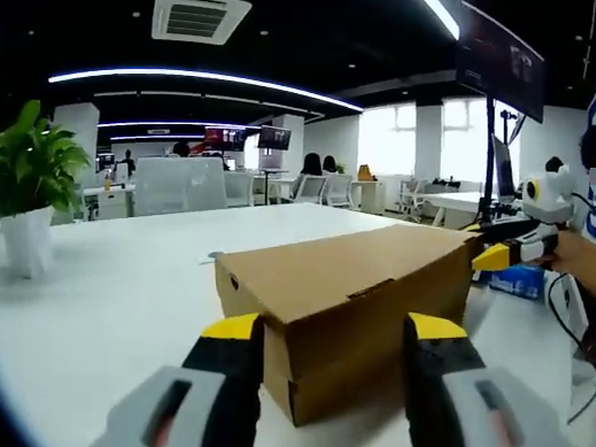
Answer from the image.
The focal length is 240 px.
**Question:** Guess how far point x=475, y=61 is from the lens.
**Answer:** About 20.2 inches.

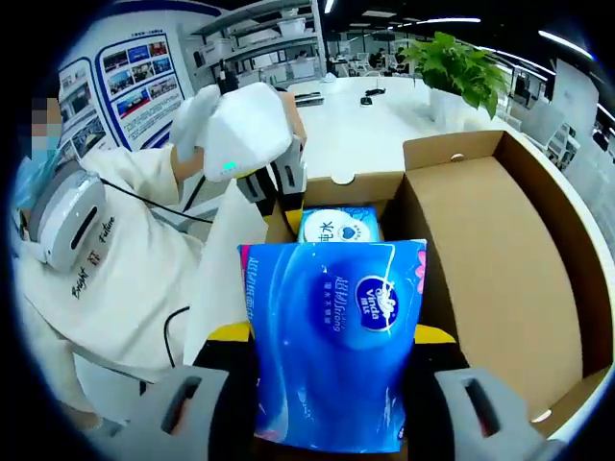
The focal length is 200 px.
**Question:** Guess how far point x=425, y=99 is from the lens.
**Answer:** About 29.1 inches.

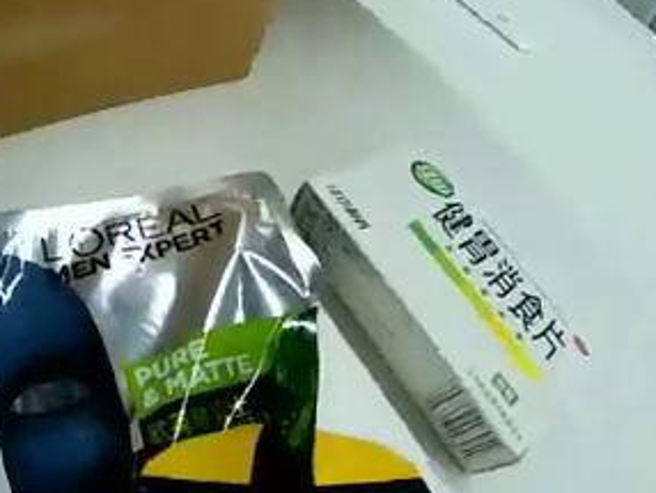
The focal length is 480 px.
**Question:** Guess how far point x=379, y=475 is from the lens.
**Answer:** About 3.5 inches.

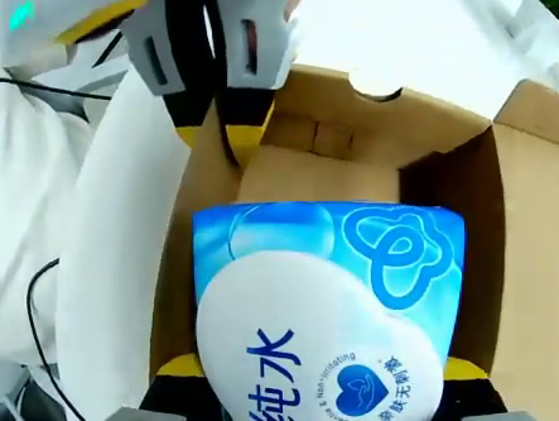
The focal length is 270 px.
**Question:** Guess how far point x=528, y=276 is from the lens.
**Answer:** About 3.4 inches.

